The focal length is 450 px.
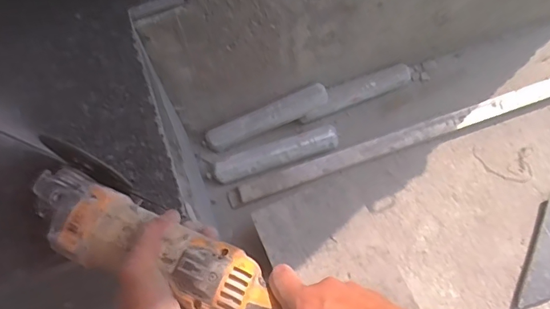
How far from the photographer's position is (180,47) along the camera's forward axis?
0.699 meters

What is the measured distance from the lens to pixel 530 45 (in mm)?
1054

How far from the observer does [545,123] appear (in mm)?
991

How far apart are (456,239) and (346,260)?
0.263m

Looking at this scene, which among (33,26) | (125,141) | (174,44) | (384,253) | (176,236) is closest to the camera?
(176,236)

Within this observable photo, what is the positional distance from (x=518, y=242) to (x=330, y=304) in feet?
2.292

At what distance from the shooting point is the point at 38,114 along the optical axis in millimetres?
539

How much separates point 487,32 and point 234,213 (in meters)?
0.692

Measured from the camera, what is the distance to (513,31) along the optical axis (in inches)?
40.53

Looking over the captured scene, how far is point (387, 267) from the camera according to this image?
0.768 m

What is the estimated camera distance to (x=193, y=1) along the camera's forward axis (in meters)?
0.632

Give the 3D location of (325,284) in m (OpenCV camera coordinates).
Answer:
(0.041, 0.104, 0.361)

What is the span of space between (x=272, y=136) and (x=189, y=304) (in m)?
0.640

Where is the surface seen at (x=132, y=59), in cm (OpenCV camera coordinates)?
(-18.0, -12.0, 56.6)

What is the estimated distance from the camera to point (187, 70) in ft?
2.505

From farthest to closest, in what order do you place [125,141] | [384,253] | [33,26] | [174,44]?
[384,253]
[174,44]
[33,26]
[125,141]

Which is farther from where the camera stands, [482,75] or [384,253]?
[482,75]

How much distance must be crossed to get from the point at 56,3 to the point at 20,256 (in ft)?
1.125

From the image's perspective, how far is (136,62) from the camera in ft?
1.851

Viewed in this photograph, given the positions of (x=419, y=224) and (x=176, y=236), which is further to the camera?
(x=419, y=224)

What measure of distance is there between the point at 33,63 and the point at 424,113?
79.8cm

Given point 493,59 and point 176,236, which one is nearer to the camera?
point 176,236

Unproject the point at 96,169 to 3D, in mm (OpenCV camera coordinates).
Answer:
(-183, 15, 462)
